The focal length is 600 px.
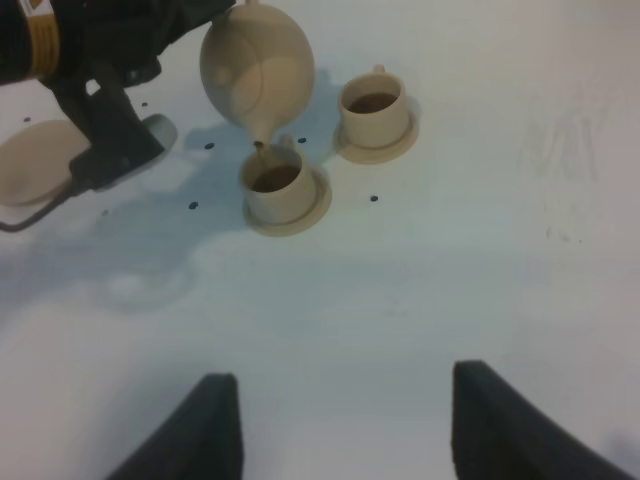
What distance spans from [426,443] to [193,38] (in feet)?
1.69

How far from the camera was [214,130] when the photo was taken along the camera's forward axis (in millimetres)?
559

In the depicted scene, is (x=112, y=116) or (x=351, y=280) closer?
(x=112, y=116)

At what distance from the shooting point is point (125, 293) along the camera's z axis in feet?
1.51

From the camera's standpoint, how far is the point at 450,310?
387 millimetres

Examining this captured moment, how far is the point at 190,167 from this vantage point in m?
0.53

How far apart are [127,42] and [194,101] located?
258 millimetres

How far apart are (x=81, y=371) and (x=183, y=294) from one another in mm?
86

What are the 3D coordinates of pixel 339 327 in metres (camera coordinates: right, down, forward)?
(0.014, 0.055, 0.398)

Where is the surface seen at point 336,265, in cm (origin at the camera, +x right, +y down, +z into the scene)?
(1.3, 1.6, 43.0)

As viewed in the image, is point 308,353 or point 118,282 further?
point 118,282

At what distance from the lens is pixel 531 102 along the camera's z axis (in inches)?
19.12

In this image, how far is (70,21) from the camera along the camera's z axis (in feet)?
1.06

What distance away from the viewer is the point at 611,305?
36.4cm

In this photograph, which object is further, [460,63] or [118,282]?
[460,63]

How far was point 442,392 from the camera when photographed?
0.35m

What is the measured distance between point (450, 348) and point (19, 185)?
1.300ft

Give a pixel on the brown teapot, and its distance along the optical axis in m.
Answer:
(258, 66), 0.399 m
